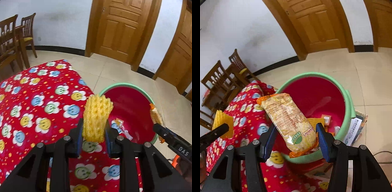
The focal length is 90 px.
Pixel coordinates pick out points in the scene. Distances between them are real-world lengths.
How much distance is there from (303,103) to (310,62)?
123.3 cm

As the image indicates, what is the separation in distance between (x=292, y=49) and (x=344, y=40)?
36.11 inches

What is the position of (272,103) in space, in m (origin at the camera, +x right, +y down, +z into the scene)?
(-0.032, 0.011, 0.120)

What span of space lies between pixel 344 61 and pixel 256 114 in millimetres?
1248

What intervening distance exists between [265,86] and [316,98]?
297 mm

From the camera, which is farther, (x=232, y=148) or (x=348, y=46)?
(x=348, y=46)

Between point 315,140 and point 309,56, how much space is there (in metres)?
1.689

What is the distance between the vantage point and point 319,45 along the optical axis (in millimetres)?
1437

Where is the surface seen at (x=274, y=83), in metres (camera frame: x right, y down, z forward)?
(-0.354, -0.219, 1.506)

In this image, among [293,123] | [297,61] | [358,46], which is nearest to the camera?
[293,123]

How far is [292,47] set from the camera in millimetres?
1427

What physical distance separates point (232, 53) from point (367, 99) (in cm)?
224.5

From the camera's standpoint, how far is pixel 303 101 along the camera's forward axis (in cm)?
35.1

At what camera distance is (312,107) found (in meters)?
0.384

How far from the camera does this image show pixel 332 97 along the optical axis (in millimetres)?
281

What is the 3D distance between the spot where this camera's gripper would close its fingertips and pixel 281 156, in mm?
72

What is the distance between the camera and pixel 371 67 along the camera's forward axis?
2.552ft

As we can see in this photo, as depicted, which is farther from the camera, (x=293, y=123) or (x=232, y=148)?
(x=293, y=123)

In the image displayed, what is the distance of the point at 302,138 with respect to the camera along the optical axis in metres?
0.095

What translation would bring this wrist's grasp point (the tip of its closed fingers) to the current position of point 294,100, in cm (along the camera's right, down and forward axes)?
(-0.8, -2.7, 20.9)

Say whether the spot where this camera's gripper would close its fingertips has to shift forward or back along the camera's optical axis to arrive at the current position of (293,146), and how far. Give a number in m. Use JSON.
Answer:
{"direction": "back", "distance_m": 0.038}

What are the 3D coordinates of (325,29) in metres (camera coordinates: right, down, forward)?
(0.476, -1.100, 1.153)

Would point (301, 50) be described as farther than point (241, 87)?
Yes

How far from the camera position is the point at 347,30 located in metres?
0.865

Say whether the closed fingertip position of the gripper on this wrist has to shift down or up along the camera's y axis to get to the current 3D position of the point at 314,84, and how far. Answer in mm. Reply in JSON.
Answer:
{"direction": "up", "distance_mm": 81}

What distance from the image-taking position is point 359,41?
3.005 feet

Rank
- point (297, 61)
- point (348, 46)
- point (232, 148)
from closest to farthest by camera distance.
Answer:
point (232, 148) < point (348, 46) < point (297, 61)
